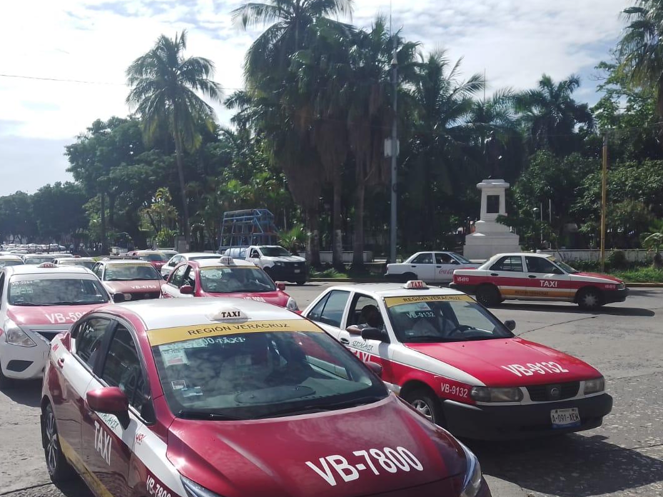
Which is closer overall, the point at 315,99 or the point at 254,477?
the point at 254,477

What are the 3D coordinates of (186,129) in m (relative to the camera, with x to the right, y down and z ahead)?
(-8.96, -7.38, 49.13)

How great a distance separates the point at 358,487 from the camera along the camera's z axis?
3582mm

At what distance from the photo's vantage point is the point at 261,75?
4021 cm

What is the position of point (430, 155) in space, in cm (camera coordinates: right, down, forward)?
(521, -491, 4295)

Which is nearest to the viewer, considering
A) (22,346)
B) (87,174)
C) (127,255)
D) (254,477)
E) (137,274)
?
(254,477)

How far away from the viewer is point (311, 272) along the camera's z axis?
3945 centimetres

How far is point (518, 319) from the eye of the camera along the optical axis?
61.0ft

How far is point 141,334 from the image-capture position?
4800 millimetres

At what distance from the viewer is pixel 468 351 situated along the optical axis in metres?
7.45

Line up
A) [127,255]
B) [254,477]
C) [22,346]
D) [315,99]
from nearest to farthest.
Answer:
[254,477] → [22,346] → [127,255] → [315,99]

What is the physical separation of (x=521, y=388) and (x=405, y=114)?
31.7 metres

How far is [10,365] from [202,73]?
4292 cm

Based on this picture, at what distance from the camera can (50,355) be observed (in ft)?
21.2

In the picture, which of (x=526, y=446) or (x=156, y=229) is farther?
(x=156, y=229)

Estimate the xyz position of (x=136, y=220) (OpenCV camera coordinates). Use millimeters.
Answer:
(-15950, -2266, 64450)

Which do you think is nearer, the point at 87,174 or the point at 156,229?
the point at 156,229

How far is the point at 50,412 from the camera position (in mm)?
6112

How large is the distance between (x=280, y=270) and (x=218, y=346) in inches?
1088

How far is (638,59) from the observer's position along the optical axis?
106 feet

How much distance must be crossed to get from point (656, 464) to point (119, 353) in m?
4.56

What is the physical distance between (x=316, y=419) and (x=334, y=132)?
3375 centimetres

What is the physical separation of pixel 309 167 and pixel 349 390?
113ft
